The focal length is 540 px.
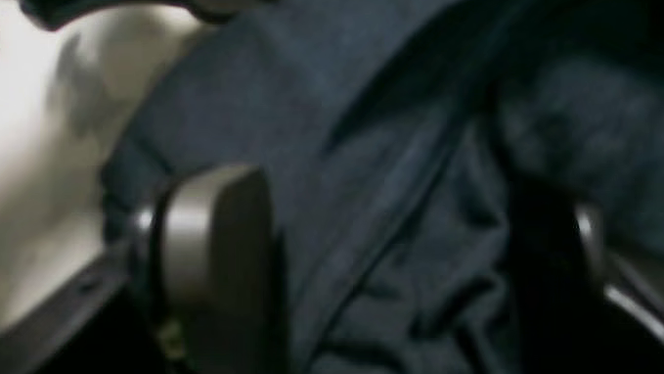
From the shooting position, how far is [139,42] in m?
0.254

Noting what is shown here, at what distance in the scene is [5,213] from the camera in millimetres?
260

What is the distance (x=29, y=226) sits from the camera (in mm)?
249

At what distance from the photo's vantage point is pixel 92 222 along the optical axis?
0.231 m

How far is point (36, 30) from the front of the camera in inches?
11.68

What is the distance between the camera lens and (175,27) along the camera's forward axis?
0.803ft

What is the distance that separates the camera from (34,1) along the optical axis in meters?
0.184

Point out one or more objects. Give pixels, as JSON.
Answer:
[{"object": "T-shirt", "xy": [639, 96]}]
